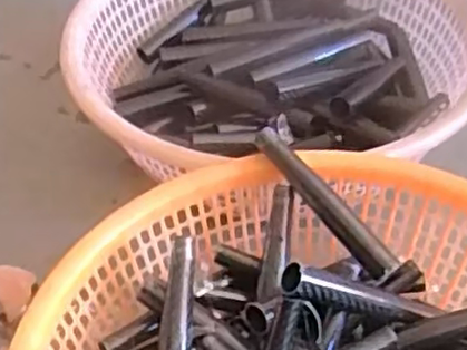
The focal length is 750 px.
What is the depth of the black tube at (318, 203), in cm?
57.2
